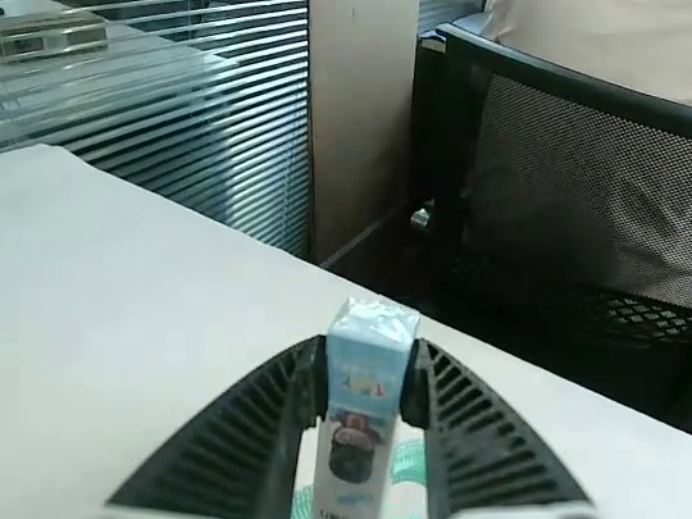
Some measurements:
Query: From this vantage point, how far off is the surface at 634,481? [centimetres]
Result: 43.3 centimetres
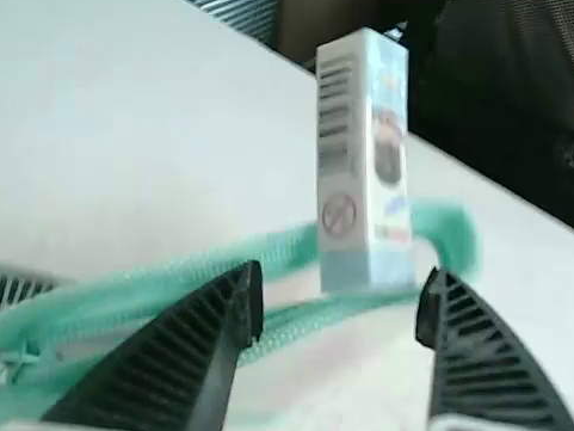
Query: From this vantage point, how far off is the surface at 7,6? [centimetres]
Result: 48.5 centimetres
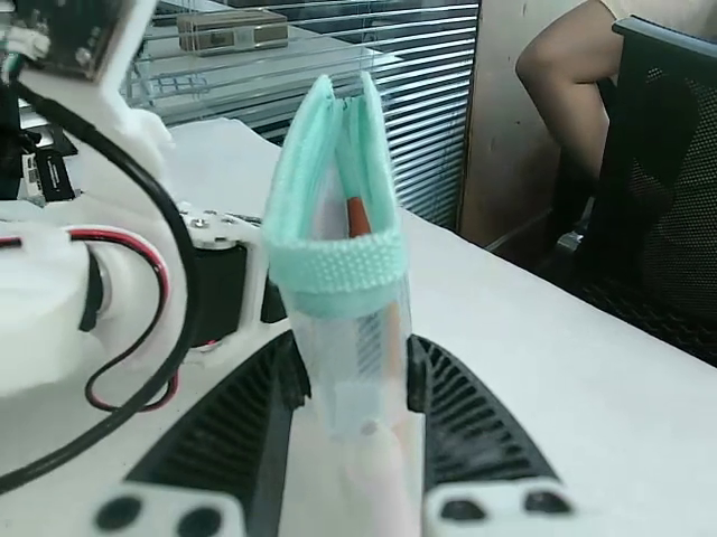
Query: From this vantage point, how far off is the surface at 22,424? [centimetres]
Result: 26.2 centimetres
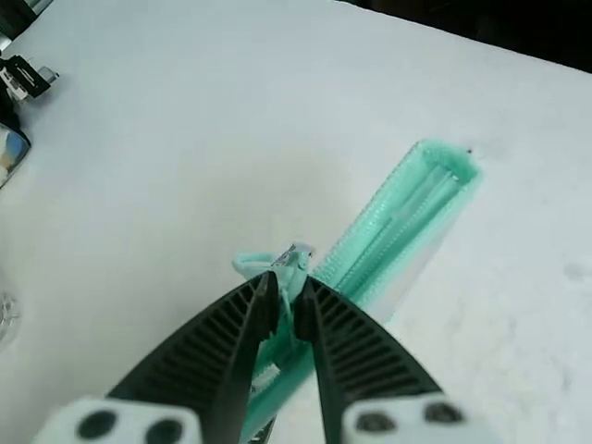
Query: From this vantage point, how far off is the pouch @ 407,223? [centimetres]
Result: 16.0 centimetres
